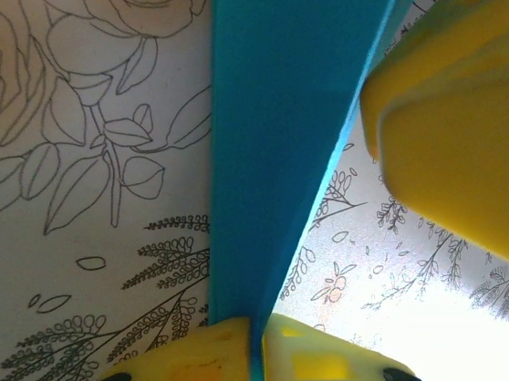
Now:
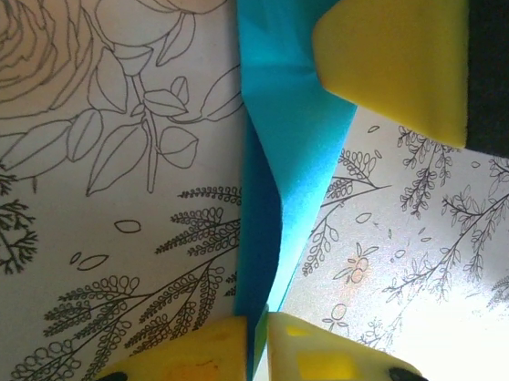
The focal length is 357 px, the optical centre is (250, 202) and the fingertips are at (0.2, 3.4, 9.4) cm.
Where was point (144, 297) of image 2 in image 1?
[112, 335]
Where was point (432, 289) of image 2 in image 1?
[412, 300]
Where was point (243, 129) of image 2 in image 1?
[212, 155]
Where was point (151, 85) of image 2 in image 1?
[112, 114]
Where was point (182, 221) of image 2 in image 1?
[150, 253]
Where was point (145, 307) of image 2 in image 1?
[113, 345]
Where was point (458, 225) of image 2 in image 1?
[435, 237]
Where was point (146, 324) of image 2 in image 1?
[115, 363]
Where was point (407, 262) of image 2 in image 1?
[385, 277]
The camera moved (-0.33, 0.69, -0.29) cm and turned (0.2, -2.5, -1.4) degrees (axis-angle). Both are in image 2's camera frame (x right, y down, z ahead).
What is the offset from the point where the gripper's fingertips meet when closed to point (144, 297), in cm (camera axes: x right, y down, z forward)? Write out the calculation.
Match in image 1: (112, 335)
Lens distortion: small
With the camera's turn undone = (112, 335) rotated by (-0.2, 2.5, 1.4) degrees = (126, 331)
Disparity in y = 331 − 297 = 34 px
Pixels from centre = 331 − 202 = 129 px
Depth = (focal length × move down − pixels from centre × move ahead) / disparity = (357 × 0.69 − 129 × (-0.29)) / 34 = (246.33 − (-37.41)) / 34 = 283.74 / 34 = 8.3 cm
Right of the camera = (x − centre x) × depth / focal length = (144 − 250) × 8.3 / 357 = -2.5 cm
Down from the camera = (y − centre y) × depth / focal length = (297 − 202) × 8.3 / 357 = 2.2 cm
Offset = (right, down, depth) − fingertips = (-2.5, 2.2, 8.3) − (0.2, 3.4, 9.4) = (-2.7, -1.2, -1.1) cm
Is that point where the fingertips would close? maybe
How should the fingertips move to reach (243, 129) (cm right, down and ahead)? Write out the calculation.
Match in image 1: (212, 155)
Lens distortion: small
With the camera's turn undone = (212, 155) rotated by (-0.2, 2.5, 1.4) degrees = (229, 156)
Disparity in y = 156 − 129 = 27 px
Pixels from centre = 156 − 202 = -46 px
Depth = (focal length × move down − pixels from centre × move ahead) / disparity = (357 × 0.69 − (-46) × (-0.29)) / 27 = (246.33 − 13.34) / 27 = 232.99 / 27 = 8.6 cm
Right of the camera = (x − centre x) × depth / focal length = (243 − 250) × 8.6 / 357 = -0.2 cm
Down from the camera = (y − centre y) × depth / focal length = (129 − 202) × 8.6 / 357 = -1.8 cm
Offset = (right, down, depth) − fingertips = (-0.2, -1.8, 8.6) − (0.2, 3.4, 9.4) = (-0.4, -5.2, -0.8) cm
Is that point where the fingertips would close? no
